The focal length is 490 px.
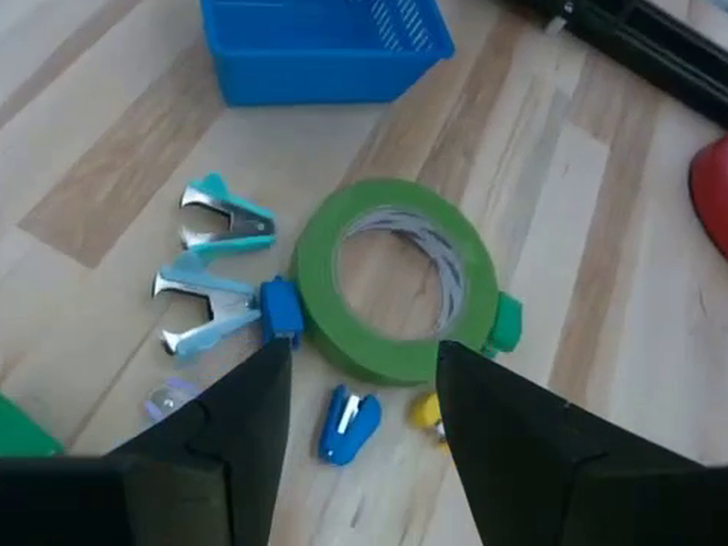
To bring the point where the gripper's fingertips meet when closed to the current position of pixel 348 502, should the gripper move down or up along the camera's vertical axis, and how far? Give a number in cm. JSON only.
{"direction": "down", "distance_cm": 9.7}

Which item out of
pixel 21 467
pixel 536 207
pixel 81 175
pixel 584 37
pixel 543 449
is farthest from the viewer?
pixel 584 37

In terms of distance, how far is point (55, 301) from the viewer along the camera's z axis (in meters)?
0.23

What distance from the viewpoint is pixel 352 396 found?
0.26 meters

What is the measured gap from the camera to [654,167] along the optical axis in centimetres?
43.0

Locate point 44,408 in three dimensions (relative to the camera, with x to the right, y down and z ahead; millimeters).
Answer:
(-149, 63, 216)

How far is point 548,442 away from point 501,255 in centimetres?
28.5

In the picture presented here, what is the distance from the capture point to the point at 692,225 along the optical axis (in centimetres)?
41.8

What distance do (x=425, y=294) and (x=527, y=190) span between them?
4.96 inches

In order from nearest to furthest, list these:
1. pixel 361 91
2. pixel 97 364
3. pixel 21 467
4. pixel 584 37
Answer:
pixel 21 467 < pixel 97 364 < pixel 361 91 < pixel 584 37

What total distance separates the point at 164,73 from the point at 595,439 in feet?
1.05

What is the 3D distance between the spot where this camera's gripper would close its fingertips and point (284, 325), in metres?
0.14

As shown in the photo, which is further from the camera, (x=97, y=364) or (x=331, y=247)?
(x=331, y=247)

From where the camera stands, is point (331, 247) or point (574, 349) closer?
point (331, 247)

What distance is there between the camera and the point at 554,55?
44.2 centimetres

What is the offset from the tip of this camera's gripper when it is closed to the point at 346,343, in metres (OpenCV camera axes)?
(-0.010, 0.017, 0.144)

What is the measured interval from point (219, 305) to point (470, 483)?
0.18 metres

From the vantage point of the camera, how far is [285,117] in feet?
1.06

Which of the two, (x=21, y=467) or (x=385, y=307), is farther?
(x=385, y=307)

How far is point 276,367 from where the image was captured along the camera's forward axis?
3.44 inches

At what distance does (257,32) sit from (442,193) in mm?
171

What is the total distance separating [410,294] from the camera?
0.31m

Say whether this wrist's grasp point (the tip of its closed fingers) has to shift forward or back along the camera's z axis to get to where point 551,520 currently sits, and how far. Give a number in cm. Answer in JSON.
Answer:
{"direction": "back", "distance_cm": 4.4}

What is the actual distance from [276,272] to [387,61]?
0.14 meters

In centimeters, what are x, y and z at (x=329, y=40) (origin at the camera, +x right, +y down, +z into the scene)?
(-2.6, -17.1, 36.0)

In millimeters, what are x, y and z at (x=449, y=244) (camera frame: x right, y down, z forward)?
(51, -17, 302)

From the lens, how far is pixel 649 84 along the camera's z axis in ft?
1.55
